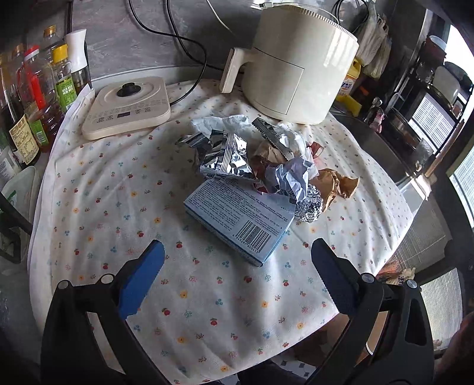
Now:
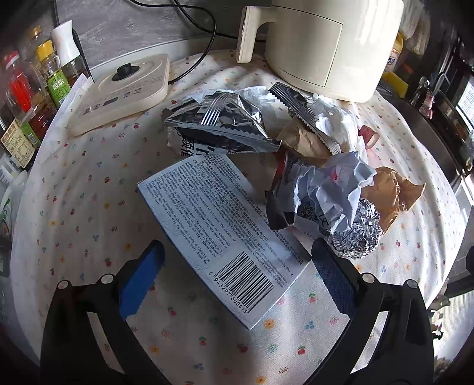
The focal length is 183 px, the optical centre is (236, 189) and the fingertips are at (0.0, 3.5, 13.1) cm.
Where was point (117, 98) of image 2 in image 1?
[130, 112]
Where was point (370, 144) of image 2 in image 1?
[318, 154]
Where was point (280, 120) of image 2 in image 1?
[255, 140]
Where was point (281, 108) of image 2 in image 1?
[254, 131]
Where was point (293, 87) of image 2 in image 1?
[263, 115]
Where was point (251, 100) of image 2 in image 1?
[235, 126]
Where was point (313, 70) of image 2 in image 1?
[278, 103]
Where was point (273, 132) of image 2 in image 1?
[252, 147]
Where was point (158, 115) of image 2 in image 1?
[166, 131]
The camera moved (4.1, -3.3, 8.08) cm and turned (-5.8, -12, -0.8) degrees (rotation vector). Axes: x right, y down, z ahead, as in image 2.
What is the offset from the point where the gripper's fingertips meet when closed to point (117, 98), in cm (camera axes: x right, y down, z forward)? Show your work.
In image 1: (130, 112)
Lens distortion: too large to triangulate
Depth ≈ 19.3 cm
Right of the camera ≈ -16.8 cm
Down from the camera ≈ -13.0 cm
Offset = (right, down, depth) - fingertips = (-16.8, -13.0, 19.3) - (0.0, 3.5, 13.1) = (-16.8, -16.5, 6.2) cm
Between the fingers? no
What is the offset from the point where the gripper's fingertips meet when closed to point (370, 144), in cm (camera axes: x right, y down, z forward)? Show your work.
In image 1: (318, 154)
Lens distortion: too large to triangulate
Depth ≈ 17.4 cm
Right of the camera ≈ 16.4 cm
Down from the camera ≈ -5.5 cm
Offset = (right, down, depth) - fingertips = (16.4, -5.5, 17.4) - (0.0, 3.5, 13.1) = (16.4, -9.0, 4.3) cm
Between the fingers? no
